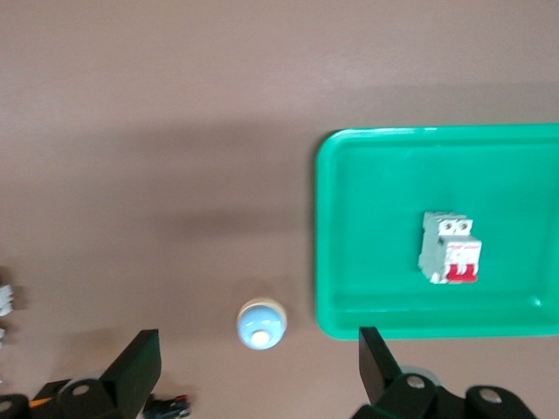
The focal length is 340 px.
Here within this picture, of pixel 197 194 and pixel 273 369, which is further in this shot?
pixel 273 369

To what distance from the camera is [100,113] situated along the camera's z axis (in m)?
0.38

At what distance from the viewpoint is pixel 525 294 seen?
1.449 ft

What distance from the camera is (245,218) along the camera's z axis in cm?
41.4

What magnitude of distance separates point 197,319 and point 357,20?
0.41m

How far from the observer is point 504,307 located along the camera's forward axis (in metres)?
0.44

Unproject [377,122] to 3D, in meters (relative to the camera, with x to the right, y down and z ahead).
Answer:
(0.108, -0.099, 0.380)

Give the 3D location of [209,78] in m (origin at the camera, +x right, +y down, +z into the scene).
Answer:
(-0.079, -0.144, 0.368)

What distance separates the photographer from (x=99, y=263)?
432 mm

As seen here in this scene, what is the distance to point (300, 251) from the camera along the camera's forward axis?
426 mm

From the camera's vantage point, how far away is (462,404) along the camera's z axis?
99 millimetres

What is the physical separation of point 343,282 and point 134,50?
0.36 meters

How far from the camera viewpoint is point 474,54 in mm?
358

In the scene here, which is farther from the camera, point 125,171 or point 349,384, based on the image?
point 349,384

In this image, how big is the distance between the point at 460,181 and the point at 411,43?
166 millimetres

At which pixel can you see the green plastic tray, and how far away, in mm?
[367,262], 429 mm

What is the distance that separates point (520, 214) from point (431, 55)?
22.1 centimetres

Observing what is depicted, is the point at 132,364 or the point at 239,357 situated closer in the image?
the point at 132,364
